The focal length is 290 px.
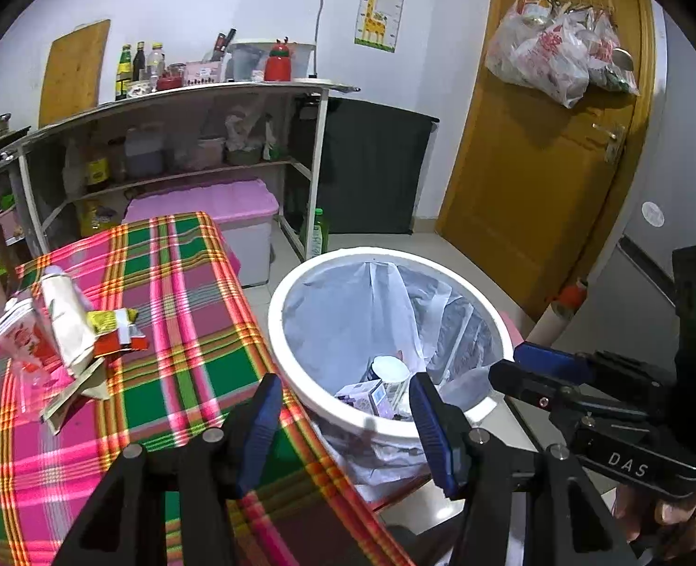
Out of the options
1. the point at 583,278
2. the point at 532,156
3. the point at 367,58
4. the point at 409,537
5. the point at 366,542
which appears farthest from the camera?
the point at 367,58

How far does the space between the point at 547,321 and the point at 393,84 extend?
50.64 inches

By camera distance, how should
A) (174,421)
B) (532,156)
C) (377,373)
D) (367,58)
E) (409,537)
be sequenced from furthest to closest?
(367,58)
(532,156)
(409,537)
(377,373)
(174,421)

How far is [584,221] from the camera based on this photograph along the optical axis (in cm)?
84.6

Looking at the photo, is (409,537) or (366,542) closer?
(366,542)

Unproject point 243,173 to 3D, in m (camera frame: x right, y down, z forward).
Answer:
(-0.437, -0.472, 1.112)

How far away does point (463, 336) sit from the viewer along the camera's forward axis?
1.076 feet

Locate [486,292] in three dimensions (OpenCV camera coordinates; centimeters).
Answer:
(65.7, 3.5, 126.0)

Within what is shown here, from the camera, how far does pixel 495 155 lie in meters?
1.179

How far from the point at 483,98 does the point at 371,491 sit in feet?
5.284

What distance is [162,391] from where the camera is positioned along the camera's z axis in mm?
173

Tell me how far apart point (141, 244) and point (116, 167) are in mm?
878

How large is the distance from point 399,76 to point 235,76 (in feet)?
2.783

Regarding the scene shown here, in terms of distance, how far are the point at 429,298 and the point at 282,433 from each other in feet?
0.837

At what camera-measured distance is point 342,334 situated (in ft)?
1.186

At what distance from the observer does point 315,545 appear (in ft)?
0.367

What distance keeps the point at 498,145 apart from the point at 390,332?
1.250 m

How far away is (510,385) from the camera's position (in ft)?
0.434

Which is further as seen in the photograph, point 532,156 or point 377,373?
point 532,156

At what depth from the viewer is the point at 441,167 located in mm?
1421

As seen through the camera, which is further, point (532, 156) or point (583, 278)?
point (532, 156)

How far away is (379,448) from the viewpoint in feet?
0.606

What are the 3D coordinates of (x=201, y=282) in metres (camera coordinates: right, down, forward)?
(-0.152, -0.003, 0.274)
